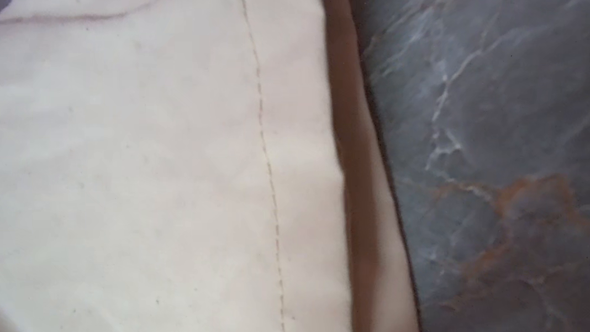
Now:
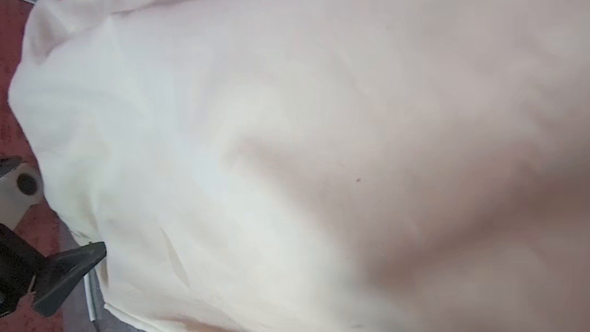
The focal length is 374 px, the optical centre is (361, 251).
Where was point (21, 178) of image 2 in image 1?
out of view
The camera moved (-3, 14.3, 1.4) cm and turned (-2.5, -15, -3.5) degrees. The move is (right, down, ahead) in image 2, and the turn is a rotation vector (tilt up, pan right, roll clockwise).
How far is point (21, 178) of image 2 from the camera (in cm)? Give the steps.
In image 1: out of view, so can't triangulate
Depth by eye ≈ 37.8 cm
